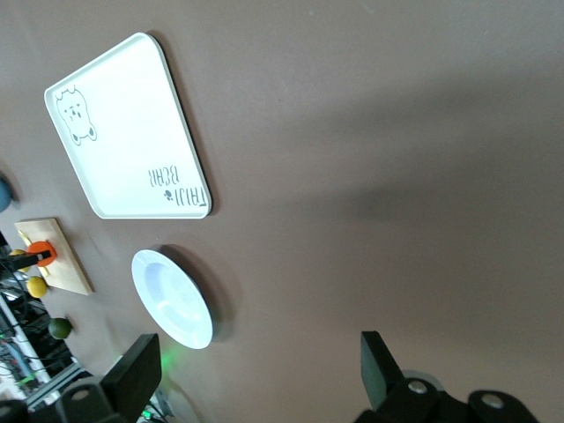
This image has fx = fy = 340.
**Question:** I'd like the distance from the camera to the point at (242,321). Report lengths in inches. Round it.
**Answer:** 23 in

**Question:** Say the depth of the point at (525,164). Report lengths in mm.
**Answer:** 270 mm

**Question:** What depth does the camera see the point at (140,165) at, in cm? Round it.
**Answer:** 58 cm

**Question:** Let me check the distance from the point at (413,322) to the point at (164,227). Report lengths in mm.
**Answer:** 445 mm

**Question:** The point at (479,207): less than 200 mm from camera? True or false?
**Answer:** false

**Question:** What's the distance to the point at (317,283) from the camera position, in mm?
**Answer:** 455 mm

